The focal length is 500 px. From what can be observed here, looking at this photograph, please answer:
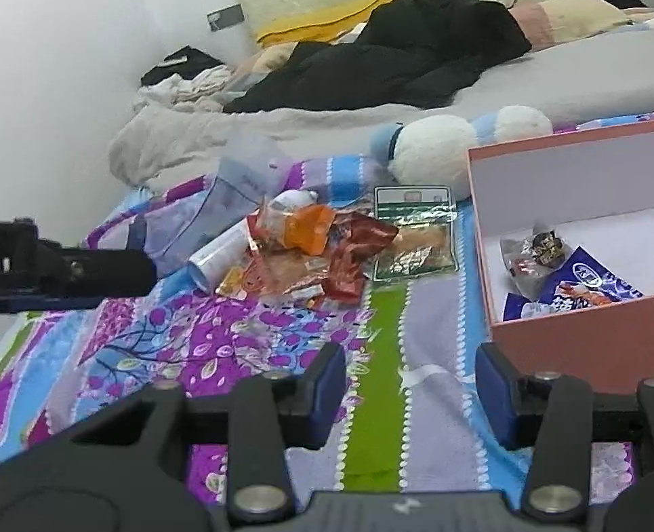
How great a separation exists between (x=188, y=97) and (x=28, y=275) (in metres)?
1.93

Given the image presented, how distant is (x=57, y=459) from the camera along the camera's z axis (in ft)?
0.21

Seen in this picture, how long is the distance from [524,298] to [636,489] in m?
0.43

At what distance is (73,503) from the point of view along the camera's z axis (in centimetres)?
5.5

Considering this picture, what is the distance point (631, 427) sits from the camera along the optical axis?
0.254 feet

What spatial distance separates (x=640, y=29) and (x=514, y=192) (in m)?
0.87

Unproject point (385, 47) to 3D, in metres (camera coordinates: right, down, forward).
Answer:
(0.112, -0.452, 0.972)

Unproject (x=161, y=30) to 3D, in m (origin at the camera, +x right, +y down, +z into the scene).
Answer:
(-0.843, -1.112, 2.167)

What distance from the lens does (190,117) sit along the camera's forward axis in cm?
107.9

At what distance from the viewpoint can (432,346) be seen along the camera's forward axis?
462 mm

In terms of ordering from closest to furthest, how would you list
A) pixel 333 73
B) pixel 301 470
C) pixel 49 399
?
1. pixel 301 470
2. pixel 49 399
3. pixel 333 73

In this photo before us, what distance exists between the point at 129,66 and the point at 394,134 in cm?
168.9

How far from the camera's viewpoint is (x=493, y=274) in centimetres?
52.0

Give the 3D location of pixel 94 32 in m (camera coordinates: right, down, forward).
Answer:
(-0.959, -0.888, 1.690)

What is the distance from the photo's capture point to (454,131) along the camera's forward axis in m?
0.65

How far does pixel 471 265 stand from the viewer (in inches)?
21.45

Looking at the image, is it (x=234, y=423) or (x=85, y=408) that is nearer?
(x=234, y=423)

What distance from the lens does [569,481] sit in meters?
0.06

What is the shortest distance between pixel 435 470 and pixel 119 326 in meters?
0.46

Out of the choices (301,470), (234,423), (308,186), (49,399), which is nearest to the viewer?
(234,423)

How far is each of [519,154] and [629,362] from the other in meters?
0.31

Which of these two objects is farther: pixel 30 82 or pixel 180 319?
pixel 30 82

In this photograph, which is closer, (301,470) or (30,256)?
(30,256)
